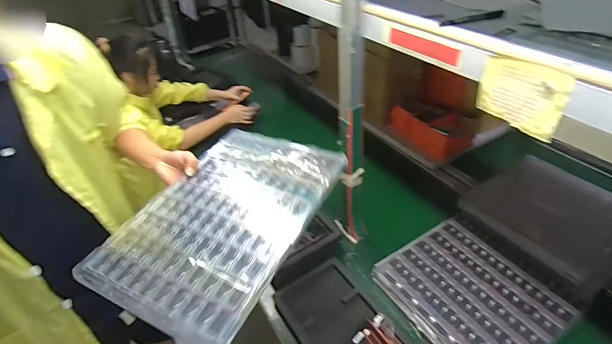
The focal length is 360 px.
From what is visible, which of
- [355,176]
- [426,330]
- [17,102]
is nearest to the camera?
[17,102]

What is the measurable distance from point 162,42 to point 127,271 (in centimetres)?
203.9

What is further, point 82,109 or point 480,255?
point 480,255

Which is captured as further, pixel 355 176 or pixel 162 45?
pixel 162 45

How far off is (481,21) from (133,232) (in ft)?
2.397

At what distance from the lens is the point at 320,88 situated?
2.098 metres

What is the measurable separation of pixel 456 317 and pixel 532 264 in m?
0.278

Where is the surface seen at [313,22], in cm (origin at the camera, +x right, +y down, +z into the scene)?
(4.4, -84.4, 202.8)

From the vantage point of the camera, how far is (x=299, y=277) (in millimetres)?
1042

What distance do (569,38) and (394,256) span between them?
0.717 meters

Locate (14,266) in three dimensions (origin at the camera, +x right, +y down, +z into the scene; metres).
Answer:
(-0.548, 0.179, 0.683)

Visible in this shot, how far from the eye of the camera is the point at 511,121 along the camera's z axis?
1.837 ft

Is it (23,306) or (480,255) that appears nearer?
(23,306)

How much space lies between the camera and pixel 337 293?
3.328ft

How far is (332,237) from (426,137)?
0.680m

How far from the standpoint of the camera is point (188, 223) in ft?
2.162

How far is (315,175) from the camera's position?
718mm

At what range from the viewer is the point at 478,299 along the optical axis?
0.925 metres

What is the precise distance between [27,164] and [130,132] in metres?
0.264

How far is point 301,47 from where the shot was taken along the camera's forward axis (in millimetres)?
2194

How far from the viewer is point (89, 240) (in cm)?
76.5

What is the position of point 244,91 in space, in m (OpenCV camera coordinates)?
(-0.317, -0.413, 1.853)

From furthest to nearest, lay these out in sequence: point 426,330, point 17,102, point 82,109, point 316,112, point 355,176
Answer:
point 316,112
point 355,176
point 426,330
point 82,109
point 17,102
